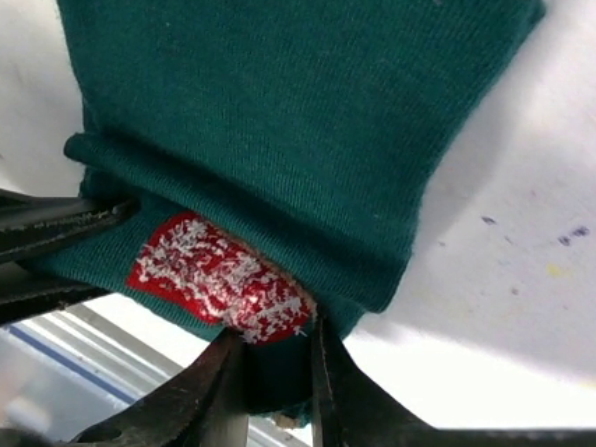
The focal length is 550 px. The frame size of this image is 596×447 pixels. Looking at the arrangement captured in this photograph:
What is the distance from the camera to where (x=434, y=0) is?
0.077 metres

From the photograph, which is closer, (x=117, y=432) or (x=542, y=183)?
(x=117, y=432)

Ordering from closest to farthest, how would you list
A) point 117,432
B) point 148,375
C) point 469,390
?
point 117,432 → point 469,390 → point 148,375

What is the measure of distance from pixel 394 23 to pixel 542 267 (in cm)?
6.3

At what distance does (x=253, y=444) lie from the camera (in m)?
0.281

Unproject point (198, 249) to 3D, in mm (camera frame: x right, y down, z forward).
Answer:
(-23, 6, 127)

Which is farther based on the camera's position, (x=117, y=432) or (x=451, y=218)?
(x=451, y=218)

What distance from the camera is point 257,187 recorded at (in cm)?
11.7

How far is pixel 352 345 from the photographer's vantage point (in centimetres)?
17.0

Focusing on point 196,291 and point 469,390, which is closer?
point 196,291

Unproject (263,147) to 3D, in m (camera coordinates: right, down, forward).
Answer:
(-0.007, -0.015, 0.110)

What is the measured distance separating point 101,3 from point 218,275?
59mm

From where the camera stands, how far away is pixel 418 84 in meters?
0.087

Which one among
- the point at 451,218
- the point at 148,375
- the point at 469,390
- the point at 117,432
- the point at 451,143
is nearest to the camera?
the point at 117,432

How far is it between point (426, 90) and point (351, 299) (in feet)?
0.162

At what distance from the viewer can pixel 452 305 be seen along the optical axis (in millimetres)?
135

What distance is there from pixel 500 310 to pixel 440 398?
5.4 cm

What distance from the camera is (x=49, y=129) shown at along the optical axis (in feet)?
0.509

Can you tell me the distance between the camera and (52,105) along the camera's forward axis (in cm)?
14.7

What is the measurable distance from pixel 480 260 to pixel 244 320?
0.178 feet

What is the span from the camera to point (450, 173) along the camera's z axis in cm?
10.8

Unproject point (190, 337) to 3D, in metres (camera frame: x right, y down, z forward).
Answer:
(-0.043, 0.046, 0.218)

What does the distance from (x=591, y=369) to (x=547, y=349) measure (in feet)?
0.037
